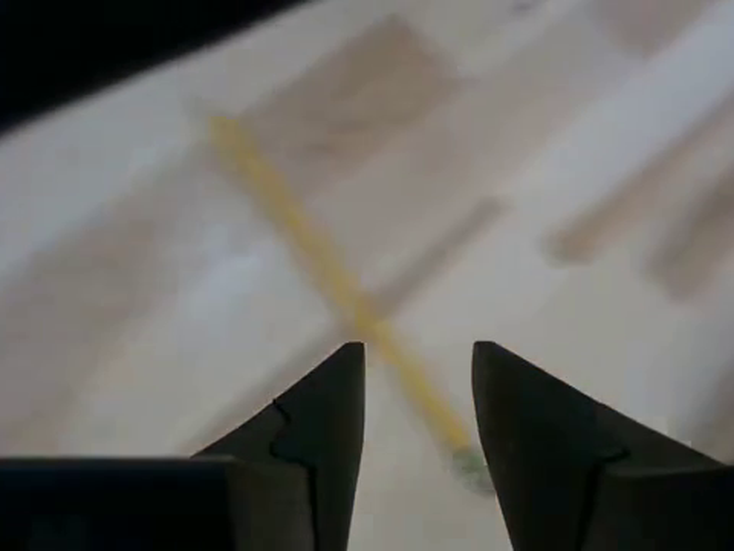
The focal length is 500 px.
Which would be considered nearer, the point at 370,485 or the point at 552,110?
the point at 370,485

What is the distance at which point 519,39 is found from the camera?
217 mm

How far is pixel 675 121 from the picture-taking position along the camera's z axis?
213mm

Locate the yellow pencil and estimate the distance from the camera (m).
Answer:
(329, 276), 0.188 m

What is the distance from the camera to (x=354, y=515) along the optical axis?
6.68 inches

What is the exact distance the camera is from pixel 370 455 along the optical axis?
17.4cm

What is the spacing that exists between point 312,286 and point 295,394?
109 millimetres

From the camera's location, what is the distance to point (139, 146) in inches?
7.67

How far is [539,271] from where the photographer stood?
7.63 inches

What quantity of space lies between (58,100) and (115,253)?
0.068m

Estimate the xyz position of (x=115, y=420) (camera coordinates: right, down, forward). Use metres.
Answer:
(-0.087, 0.050, 0.172)

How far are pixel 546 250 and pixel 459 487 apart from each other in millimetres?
96

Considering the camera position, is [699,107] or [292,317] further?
[699,107]

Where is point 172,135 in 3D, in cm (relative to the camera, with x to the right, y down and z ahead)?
(-7.7, -5.5, 19.7)

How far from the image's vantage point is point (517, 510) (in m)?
0.081

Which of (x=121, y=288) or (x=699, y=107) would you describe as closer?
(x=121, y=288)

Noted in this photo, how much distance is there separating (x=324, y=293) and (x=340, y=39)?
0.110 m

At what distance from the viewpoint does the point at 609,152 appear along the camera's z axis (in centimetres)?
20.8
